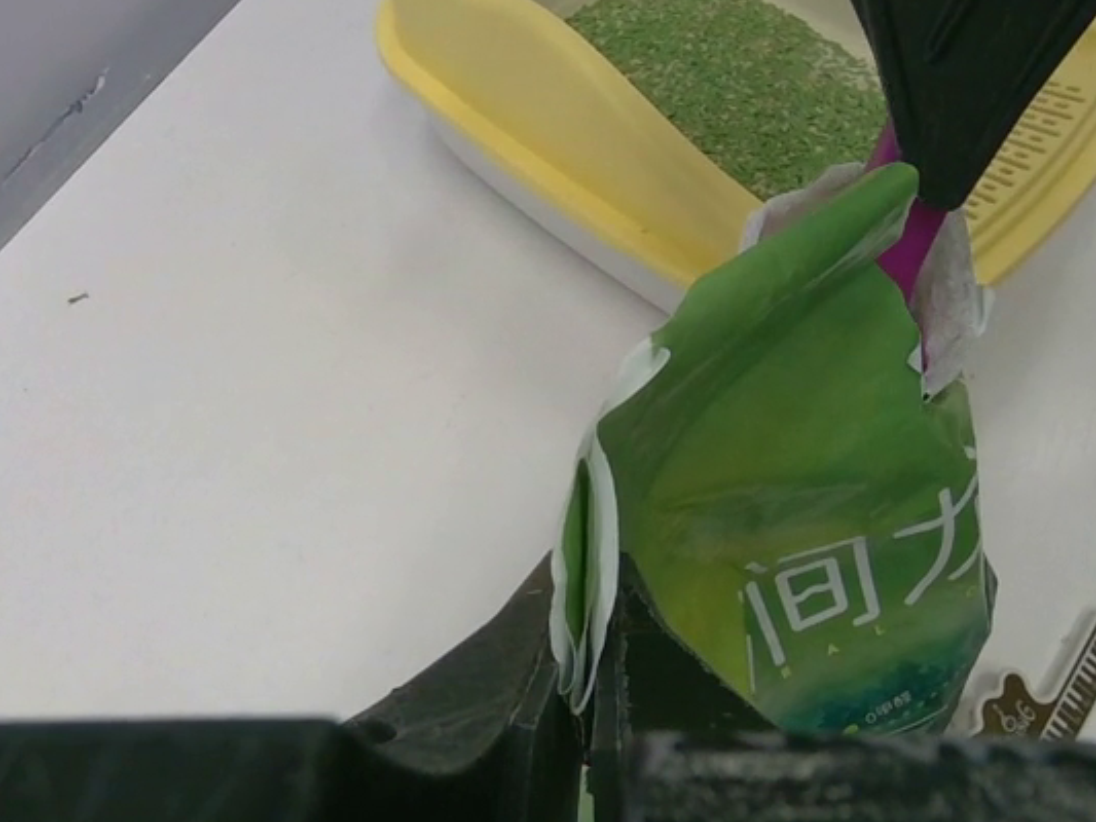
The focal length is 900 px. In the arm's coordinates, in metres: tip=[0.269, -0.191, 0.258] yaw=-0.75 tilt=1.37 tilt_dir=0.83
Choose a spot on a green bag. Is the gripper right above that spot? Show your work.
Green bag: at (776, 475)
Where the gripper would land: (597, 563)
Offset right in the picture ≈ 0.034 m
Offset up in the picture ≈ 0.029 m
Picture right, in the arm's axes = (cos(yaw), sin(yaw)) = (cos(-0.75), sin(-0.75)) = (0.732, -0.682)
Picture up, in the arm's axes = (-sin(yaw), cos(yaw)) = (0.682, 0.732)
Move = offset right * picture right + offset up * picture up = 0.034 * (0.732, -0.682) + 0.029 * (0.682, 0.732) = (0.045, -0.002) m
New position = tip + move = (0.269, -0.191) + (0.045, -0.002) = (0.314, -0.193) m
Distance to move = sqrt(0.045^2 + (-0.002)^2) = 0.045 m
Lined up (within 0.02 m)? 0.045 >= 0.02, so no
